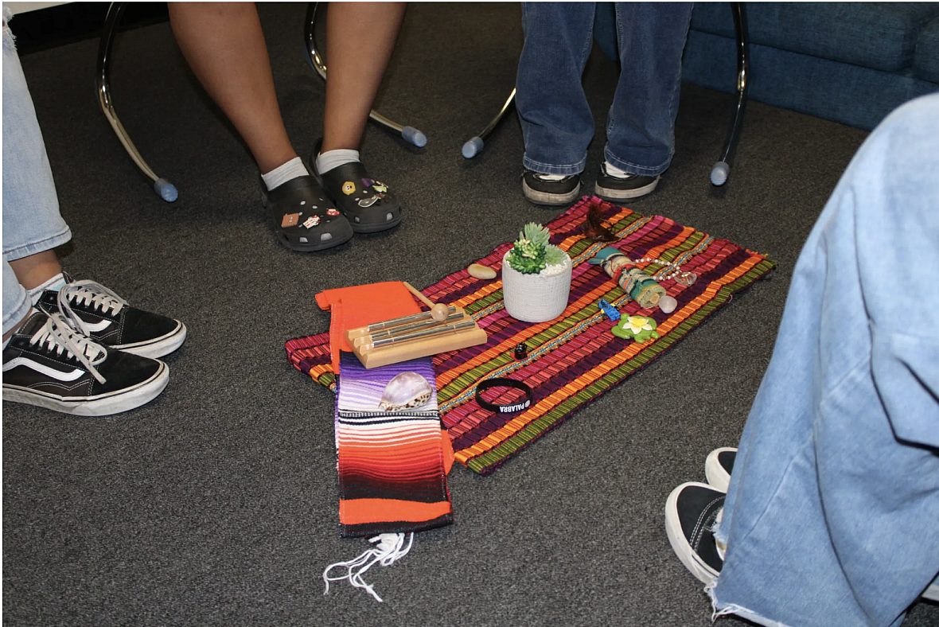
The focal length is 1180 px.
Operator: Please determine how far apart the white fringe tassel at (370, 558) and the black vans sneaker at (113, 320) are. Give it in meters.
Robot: 0.53 meters
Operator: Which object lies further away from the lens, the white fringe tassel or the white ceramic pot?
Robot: The white ceramic pot
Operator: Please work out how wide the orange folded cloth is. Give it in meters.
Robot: 0.12 meters
